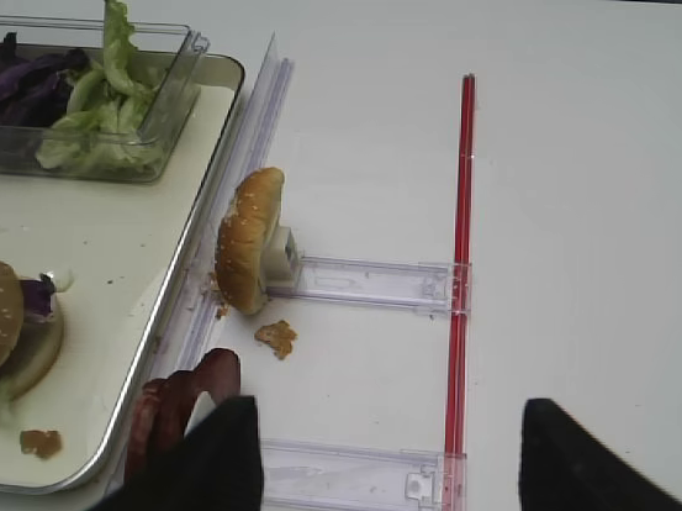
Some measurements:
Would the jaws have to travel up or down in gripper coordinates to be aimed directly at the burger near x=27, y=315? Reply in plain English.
The gripper should go down.

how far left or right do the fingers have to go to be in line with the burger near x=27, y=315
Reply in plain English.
About 206mm left.

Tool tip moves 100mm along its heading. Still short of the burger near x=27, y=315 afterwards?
yes

